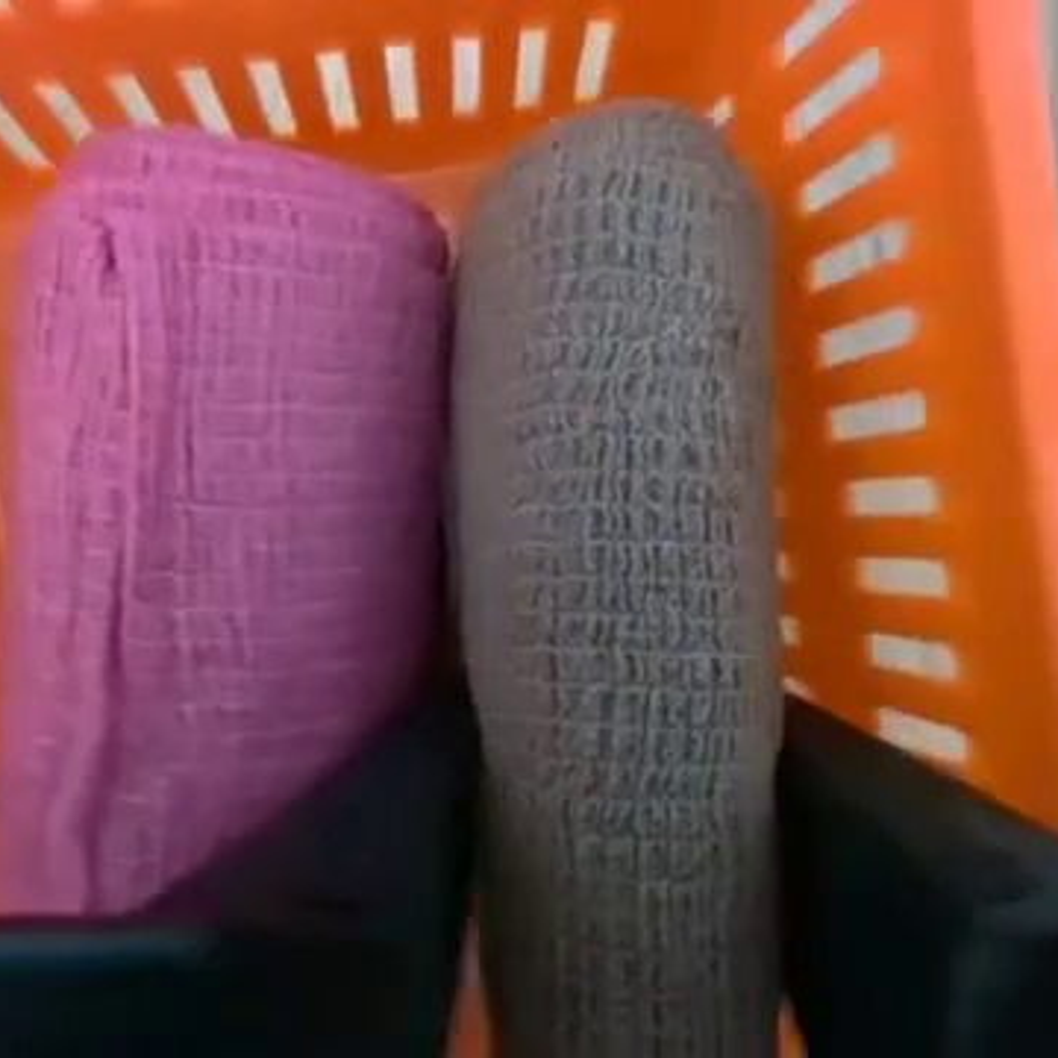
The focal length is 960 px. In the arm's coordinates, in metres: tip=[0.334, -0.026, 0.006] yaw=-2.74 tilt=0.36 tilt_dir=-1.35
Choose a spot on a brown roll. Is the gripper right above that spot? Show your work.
Brown roll: at (612, 468)
Spot straight below the gripper: (598, 703)
Gap right in the image ≈ -0.004 m
Gap up in the image ≈ 0.024 m
Image right, in the arm's axes = (cos(yaw), sin(yaw)) = (cos(-2.74), sin(-2.74)) = (-0.920, -0.391)
Image up, in the arm's axes = (-sin(yaw), cos(yaw)) = (0.391, -0.920)
Move = gap right · image right + gap up · image up = -0.004 · (-0.920, -0.391) + 0.024 · (0.391, -0.920) = (0.013, -0.021) m
Target = tip + move = (0.334, -0.026) + (0.013, -0.021) = (0.347, -0.047) m
Distance to move = √(0.013² + (-0.021)²) = 0.025 m
Lined up (within 0.02 m)? 0.025 ≥ 0.02, so no
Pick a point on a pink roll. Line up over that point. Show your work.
Pink roll: at (213, 504)
Spot straight below the gripper: (598, 703)
Gap right in the image ≈ -0.039 m
Gap up in the image ≈ 0.022 m
Image right, in the arm's axes = (cos(yaw), sin(yaw)) = (cos(-2.74), sin(-2.74)) = (-0.920, -0.391)
Image up, in the arm's axes = (-sin(yaw), cos(yaw)) = (0.391, -0.920)
Move = gap right · image right + gap up · image up = -0.039 · (-0.920, -0.391) + 0.022 · (0.391, -0.920) = (0.044, -0.005) m
Target = tip + move = (0.334, -0.026) + (0.044, -0.005) = (0.378, -0.031) m
Distance to move = √(0.044² + (-0.005)²) = 0.044 m
Lined up before the move (within 0.02 m)? 0.044 ≥ 0.02, so no
